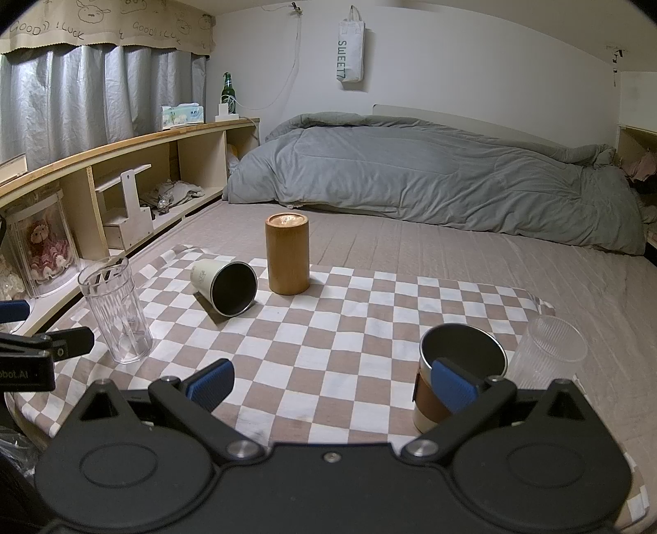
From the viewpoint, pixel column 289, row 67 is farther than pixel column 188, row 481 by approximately 114.2 centimetres.
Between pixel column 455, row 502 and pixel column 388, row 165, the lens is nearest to pixel column 455, row 502.
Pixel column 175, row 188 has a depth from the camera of 97.1 centimetres.
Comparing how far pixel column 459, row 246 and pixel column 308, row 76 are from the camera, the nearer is pixel column 459, row 246.
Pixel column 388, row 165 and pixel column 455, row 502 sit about 114.3 centimetres from each other.
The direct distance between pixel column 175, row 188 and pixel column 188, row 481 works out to 115.2 centimetres.
